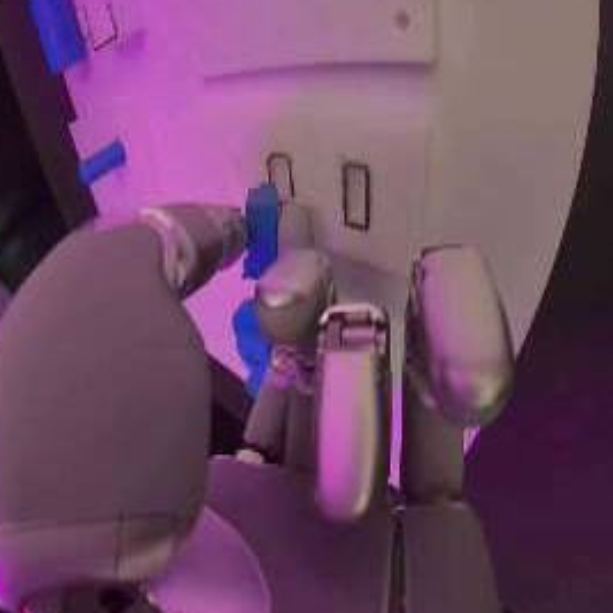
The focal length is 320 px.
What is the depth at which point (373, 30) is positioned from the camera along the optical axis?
8.4 cm

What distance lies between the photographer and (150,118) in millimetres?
168

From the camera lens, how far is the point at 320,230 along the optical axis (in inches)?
5.56

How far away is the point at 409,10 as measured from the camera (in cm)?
7.6

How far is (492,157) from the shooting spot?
0.300 ft

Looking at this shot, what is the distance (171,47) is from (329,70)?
0.09m

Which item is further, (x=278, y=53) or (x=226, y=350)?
(x=226, y=350)

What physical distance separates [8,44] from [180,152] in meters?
0.47

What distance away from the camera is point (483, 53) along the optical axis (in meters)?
0.08

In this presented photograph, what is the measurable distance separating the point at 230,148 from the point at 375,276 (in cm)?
8.7

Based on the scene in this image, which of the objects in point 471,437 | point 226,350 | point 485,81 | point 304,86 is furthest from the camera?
point 226,350

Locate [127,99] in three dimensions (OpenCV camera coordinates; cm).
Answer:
(-12.0, -11.7, 17.2)

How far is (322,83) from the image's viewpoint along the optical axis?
0.352 ft

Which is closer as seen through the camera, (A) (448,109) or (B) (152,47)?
(A) (448,109)

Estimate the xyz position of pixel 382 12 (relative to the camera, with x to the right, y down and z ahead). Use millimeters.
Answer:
(28, -71, 80)

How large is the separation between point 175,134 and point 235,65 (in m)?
0.07

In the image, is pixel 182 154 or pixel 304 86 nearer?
pixel 304 86

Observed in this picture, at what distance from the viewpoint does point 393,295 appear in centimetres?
14.3

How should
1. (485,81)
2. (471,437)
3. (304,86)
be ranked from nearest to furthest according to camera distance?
1. (485,81)
2. (304,86)
3. (471,437)

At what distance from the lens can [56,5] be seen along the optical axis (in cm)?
13.2

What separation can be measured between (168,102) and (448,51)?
5.84 inches

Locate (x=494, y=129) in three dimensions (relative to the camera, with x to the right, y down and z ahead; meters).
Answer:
(0.063, -0.043, 0.087)

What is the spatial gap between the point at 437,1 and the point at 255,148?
3.65 inches
